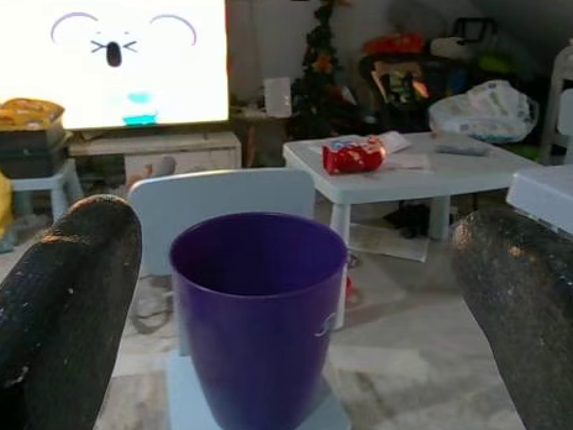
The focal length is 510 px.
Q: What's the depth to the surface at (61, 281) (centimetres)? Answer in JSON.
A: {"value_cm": 6.7}
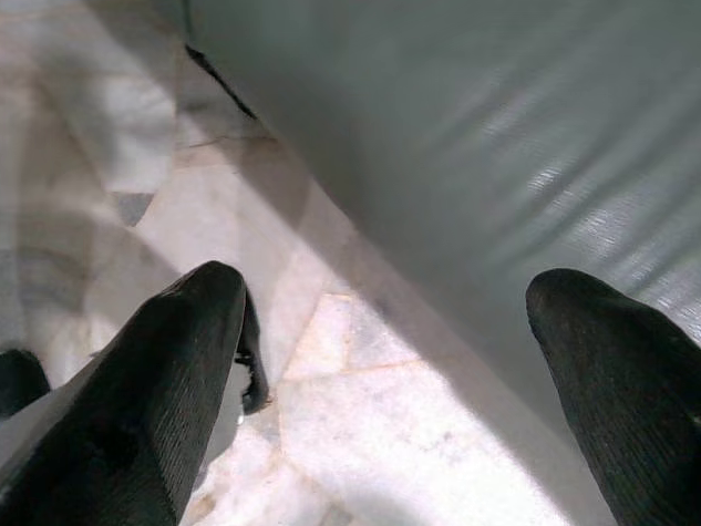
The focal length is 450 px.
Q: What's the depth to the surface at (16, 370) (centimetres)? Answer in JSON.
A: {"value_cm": 59.9}
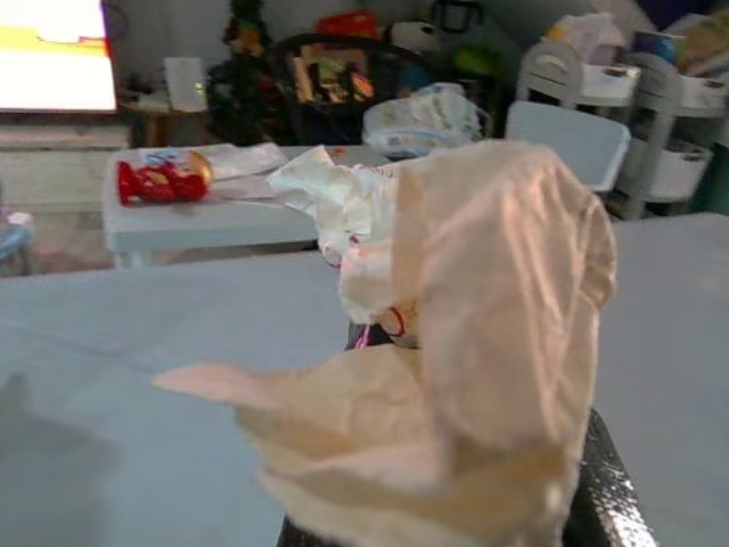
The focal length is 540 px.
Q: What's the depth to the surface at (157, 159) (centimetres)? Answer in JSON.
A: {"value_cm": 114.8}
